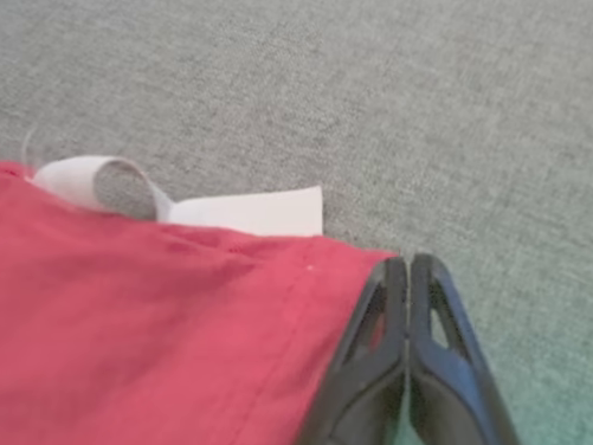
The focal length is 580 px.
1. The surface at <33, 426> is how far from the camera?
11.0cm
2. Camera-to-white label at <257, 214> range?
13.1cm
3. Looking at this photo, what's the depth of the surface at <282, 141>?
14.3cm
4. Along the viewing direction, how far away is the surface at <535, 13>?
16.1cm
